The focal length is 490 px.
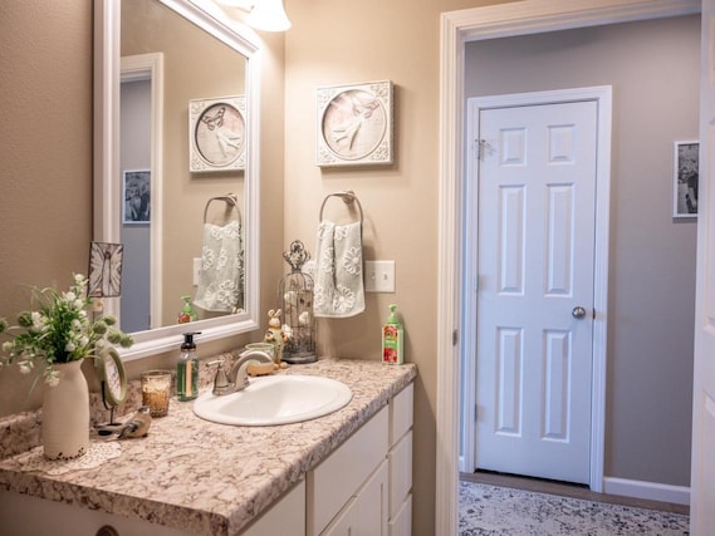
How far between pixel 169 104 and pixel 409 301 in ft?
3.50

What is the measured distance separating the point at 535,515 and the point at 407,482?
1028 millimetres

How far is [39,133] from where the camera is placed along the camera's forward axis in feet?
3.46

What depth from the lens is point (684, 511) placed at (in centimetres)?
249

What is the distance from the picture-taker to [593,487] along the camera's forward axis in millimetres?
2693

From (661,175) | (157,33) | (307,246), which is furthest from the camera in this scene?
(661,175)

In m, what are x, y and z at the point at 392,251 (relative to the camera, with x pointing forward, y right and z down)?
(1.93, 0.14, -0.06)

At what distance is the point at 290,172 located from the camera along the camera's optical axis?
2.05 m

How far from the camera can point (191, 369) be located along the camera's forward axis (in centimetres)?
138

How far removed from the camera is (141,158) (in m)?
1.32

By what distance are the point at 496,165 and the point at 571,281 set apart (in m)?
0.78

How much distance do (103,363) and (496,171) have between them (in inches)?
92.5

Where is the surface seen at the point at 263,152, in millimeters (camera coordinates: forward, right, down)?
(1906, -362, -445)

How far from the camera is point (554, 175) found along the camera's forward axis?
2729 millimetres

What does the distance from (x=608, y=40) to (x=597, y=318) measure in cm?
147

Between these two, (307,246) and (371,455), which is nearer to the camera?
(371,455)

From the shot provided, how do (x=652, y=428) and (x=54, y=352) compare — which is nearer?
(x=54, y=352)

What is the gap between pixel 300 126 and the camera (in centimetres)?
204

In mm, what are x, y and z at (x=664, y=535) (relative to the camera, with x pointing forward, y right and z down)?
(2284, 1421, 1240)

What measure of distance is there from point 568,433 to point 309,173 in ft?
6.69

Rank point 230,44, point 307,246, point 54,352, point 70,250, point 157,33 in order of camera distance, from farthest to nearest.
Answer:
point 307,246
point 230,44
point 157,33
point 70,250
point 54,352

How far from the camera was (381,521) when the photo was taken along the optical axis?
1.55 meters

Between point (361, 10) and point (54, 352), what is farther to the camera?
point (361, 10)
